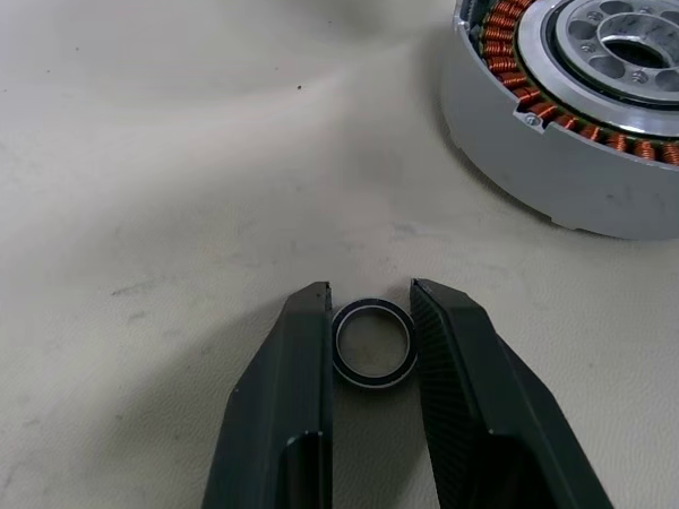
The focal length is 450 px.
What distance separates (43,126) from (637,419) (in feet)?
0.561

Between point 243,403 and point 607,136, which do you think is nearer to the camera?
point 243,403

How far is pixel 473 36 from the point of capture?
0.122 m

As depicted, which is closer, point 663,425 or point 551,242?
point 663,425

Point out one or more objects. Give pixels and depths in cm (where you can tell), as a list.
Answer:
- tiny loose ring (375,380)
- housing (604,97): 10.5 cm

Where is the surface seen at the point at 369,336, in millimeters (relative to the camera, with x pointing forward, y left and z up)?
(99, -7, -18)

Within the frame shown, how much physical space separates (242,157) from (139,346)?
5.7 cm

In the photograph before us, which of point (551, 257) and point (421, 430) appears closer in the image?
point (421, 430)

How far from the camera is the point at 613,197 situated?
0.317 ft

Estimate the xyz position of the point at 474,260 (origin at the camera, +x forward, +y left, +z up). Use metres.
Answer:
(0.109, -0.033, -0.002)

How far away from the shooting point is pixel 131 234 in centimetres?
11.2

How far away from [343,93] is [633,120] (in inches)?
3.02

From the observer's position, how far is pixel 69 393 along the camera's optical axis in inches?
3.64

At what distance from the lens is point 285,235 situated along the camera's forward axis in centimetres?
11.2

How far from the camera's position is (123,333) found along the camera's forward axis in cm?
9.9

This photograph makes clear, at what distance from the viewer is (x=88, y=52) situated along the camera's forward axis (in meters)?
0.147

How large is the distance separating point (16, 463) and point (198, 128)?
92 millimetres

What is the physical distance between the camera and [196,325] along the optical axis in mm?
100
